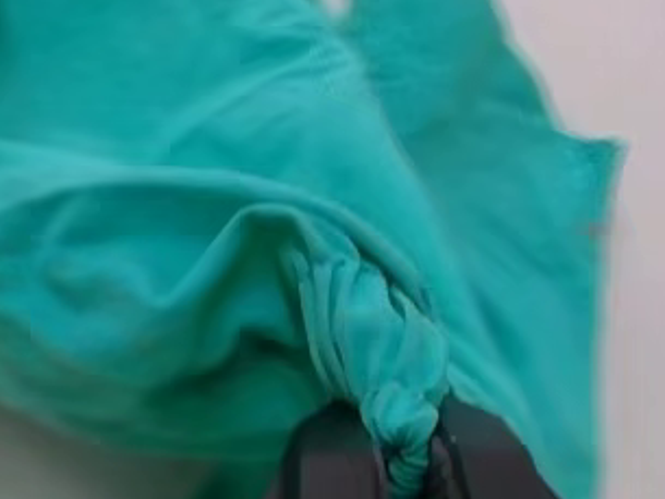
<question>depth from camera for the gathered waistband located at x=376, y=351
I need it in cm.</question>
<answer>9</answer>
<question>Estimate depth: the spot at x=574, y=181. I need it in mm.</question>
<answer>321</answer>
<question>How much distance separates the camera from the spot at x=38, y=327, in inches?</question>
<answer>4</answer>
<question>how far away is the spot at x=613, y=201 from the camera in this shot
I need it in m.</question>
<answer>0.36</answer>
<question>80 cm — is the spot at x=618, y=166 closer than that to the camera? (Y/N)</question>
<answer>Y</answer>
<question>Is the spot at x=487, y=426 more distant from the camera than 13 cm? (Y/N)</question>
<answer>N</answer>
